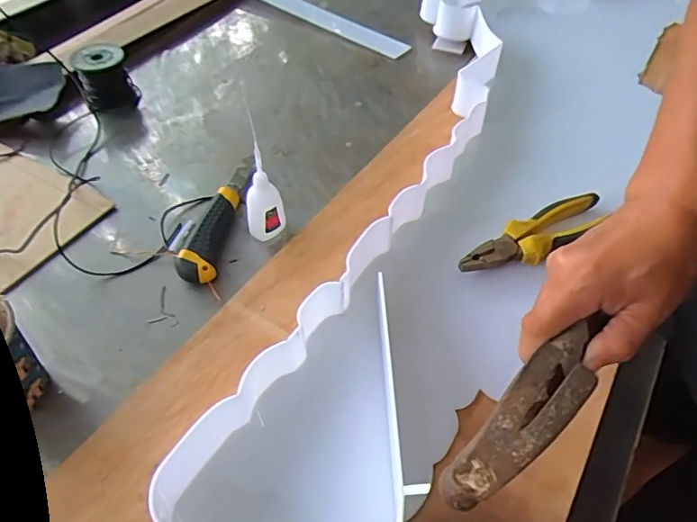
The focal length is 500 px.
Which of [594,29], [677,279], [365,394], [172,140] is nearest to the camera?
[677,279]

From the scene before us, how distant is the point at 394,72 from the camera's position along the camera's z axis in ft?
2.691

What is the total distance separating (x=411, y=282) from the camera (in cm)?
50.9

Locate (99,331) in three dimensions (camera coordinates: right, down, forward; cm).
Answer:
(-23.9, 6.8, 48.5)

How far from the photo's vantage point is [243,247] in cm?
55.6

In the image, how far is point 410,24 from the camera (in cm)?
90.9

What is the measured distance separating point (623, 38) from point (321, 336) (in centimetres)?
111.5

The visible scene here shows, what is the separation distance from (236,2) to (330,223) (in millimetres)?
603

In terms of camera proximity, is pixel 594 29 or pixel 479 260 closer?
pixel 479 260

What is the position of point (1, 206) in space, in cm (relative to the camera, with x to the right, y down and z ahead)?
(-40.6, -6.4, 59.0)

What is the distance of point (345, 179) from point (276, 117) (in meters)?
0.158

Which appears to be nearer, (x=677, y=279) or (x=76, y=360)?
(x=677, y=279)

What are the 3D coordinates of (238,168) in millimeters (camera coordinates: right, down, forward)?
(-139, -116, 635)

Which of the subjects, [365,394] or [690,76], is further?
[365,394]

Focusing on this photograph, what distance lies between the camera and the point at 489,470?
26.5cm

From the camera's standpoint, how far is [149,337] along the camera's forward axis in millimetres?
484

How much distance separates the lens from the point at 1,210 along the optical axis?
58.3 cm

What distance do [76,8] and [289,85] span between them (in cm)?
45.1

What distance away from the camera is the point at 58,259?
52.8 centimetres

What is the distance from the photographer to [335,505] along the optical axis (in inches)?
14.57

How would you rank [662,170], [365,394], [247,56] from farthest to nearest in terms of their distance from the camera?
1. [247,56]
2. [365,394]
3. [662,170]

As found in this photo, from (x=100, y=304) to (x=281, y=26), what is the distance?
1.952ft

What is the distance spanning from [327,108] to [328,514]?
1.810ft
